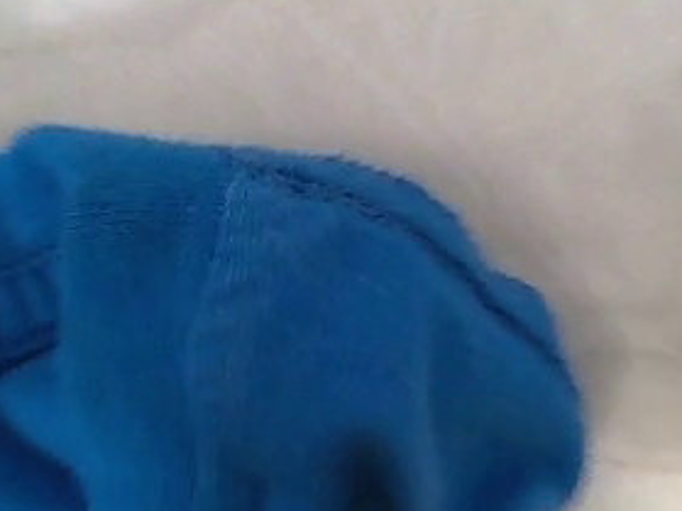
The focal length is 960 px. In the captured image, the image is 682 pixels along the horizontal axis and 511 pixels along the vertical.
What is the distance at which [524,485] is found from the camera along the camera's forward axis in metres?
0.112

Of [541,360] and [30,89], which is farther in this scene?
[30,89]

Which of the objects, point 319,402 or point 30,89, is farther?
point 30,89

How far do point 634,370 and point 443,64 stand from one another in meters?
0.044

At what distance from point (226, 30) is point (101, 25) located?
0.79 inches

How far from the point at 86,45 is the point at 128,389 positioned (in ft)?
0.193

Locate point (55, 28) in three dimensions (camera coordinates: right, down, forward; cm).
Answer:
(-4.2, -3.3, 14.1)

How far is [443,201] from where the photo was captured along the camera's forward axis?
0.122 m

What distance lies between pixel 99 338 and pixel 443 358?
3.8cm

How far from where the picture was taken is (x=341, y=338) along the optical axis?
10.4cm

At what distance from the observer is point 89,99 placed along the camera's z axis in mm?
140

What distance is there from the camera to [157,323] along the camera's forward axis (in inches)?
4.11

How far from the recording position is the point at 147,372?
104mm

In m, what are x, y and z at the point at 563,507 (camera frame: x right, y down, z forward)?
(0.027, 0.030, 0.115)

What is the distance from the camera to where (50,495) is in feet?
0.368

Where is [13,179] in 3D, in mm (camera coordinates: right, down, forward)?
(-41, -9, 118)

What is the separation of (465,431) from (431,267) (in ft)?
0.062

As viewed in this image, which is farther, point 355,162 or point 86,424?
point 355,162

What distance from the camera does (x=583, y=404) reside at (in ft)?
0.386

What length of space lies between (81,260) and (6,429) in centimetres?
2.5

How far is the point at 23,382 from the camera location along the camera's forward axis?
113 millimetres
